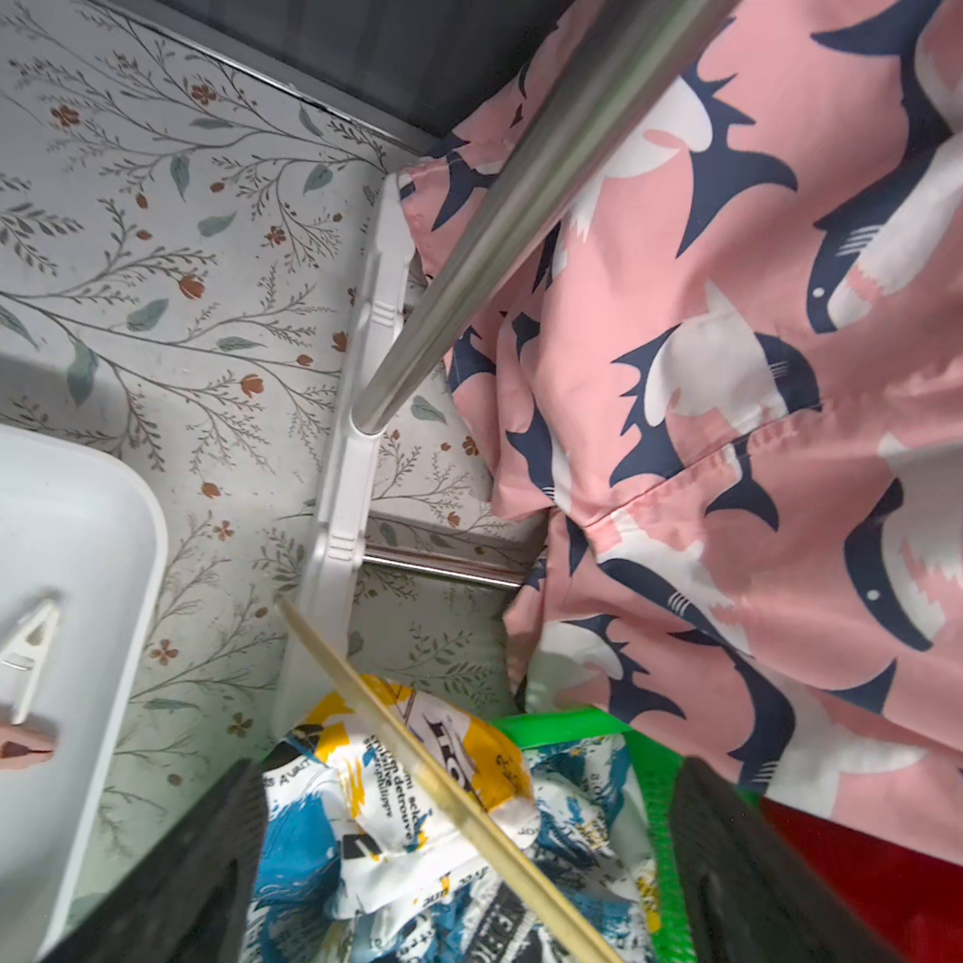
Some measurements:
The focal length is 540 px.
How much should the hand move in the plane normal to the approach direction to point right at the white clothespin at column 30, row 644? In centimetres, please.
left: 23.5 centimetres, down: 11.7 centimetres
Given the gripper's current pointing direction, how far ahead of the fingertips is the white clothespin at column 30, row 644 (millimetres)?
160 millimetres
